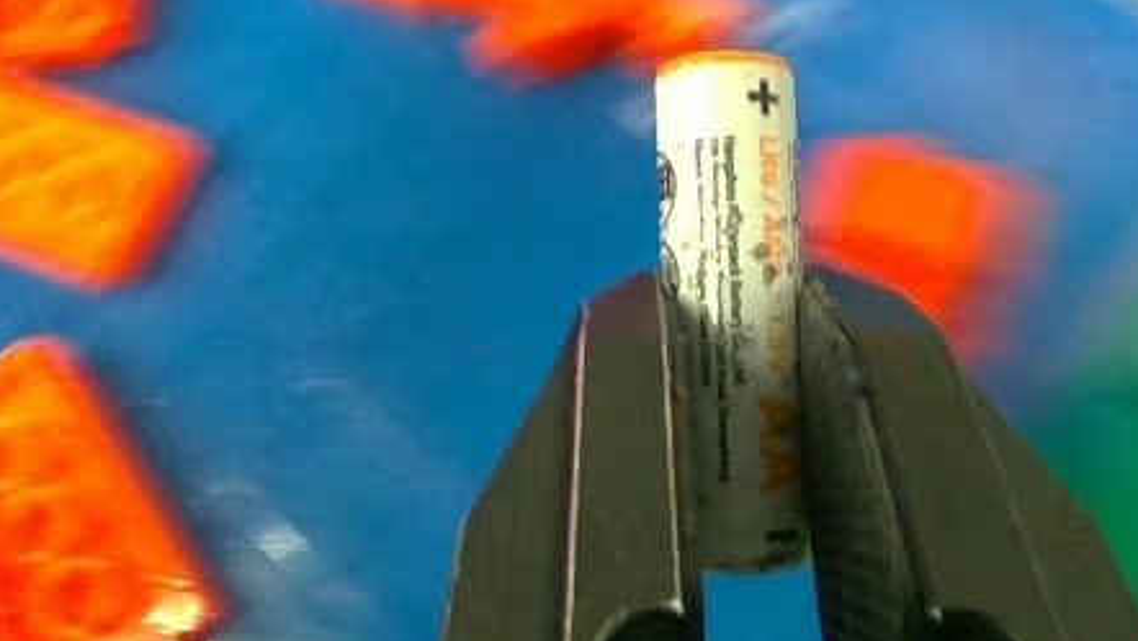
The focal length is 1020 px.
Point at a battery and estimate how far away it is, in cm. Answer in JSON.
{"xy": [729, 202], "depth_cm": 9.0}
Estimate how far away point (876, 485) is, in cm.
6.6
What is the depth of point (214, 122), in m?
0.20
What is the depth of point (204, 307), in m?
0.19
